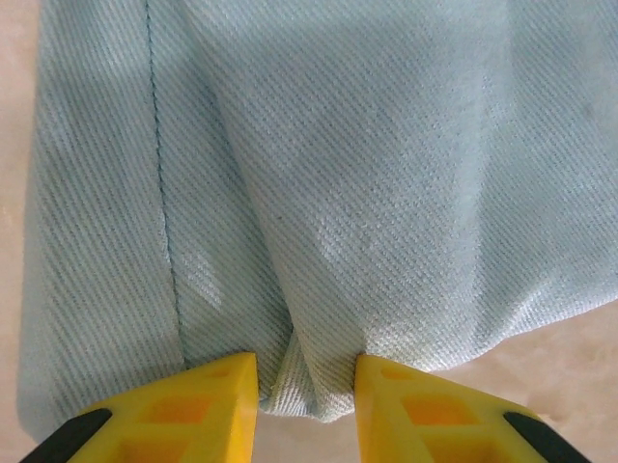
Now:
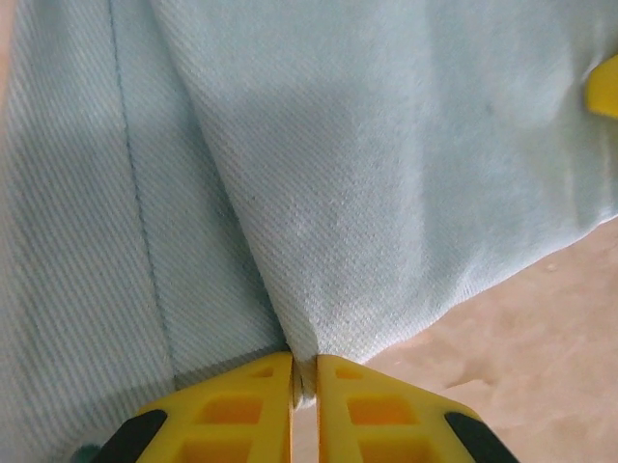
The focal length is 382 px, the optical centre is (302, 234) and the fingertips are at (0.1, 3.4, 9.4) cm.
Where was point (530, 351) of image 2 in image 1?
[609, 389]
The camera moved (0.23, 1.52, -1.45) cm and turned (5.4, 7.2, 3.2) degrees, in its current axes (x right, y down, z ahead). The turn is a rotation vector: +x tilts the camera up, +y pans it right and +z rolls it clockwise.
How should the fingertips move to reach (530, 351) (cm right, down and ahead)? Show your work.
In image 1: (609, 389)
Lens distortion: small
With the camera's turn undone = (609, 389) rotated by (-5.4, -7.2, -3.2) degrees = (555, 401)
Disparity in y = 401 - 351 = 50 px
Pixels from centre = 401 - 234 = 167 px
Depth = (focal length * move down - pixels from centre * move ahead) / disparity = (382 * 1.52 - 167 * (-1.45)) / 50 = (580.64 - (-242.15)) / 50 = 822.79 / 50 = 16.5 cm
Right of the camera: about 10.0 cm
Down from the camera: about 5.1 cm
From the fingertips = (right, down, depth) - fingertips = (10.0, 5.1, 16.5) - (0.1, 3.4, 9.4) = (9.9, 1.7, 7.1) cm
Between the fingers? no
